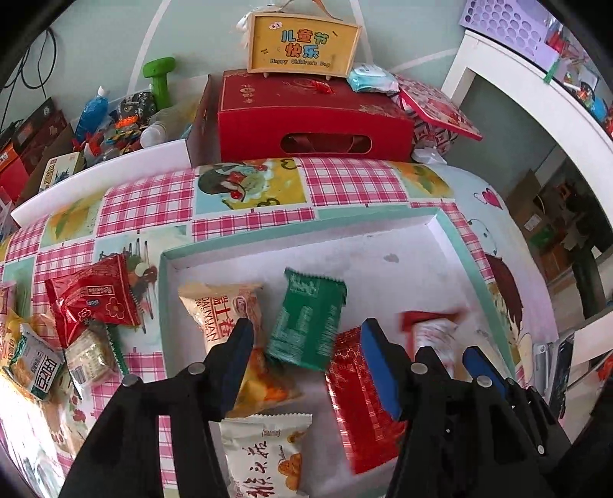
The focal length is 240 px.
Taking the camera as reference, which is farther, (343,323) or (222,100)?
(222,100)

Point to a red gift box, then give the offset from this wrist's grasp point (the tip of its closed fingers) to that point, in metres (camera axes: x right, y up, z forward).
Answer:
(314,119), offset (0.014, 0.249, 0.172)

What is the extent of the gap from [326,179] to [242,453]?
27.5 cm

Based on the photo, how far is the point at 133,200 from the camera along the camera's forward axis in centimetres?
20.8

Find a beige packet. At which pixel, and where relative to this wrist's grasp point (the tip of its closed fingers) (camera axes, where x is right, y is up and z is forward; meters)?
[226, 310], offset (-0.050, 0.004, 0.013)

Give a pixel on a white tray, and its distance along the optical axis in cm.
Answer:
[383,276], 21.5 cm

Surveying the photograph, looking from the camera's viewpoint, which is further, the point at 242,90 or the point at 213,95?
the point at 213,95

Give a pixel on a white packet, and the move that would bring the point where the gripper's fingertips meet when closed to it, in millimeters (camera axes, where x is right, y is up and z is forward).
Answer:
(268, 456), offset (-25, -96, -12)

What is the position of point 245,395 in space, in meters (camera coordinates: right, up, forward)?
(-0.038, -0.083, 0.128)

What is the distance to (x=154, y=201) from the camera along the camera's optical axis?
212mm

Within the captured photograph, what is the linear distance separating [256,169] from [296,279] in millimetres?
150

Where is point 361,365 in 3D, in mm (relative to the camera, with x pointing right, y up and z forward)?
(42, -77, 162)

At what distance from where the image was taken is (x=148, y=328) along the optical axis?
0.167 meters

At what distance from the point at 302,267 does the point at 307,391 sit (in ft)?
0.344

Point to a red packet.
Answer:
[92, 303]

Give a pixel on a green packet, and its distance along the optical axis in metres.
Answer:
(307, 318), 0.156 metres

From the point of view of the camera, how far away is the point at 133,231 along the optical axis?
196 mm

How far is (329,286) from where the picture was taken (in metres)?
0.170

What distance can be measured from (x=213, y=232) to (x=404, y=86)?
0.468m

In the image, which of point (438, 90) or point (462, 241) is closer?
point (462, 241)

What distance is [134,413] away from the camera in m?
0.047

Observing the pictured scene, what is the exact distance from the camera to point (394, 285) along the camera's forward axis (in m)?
0.212

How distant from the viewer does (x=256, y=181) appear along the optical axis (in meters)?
0.242
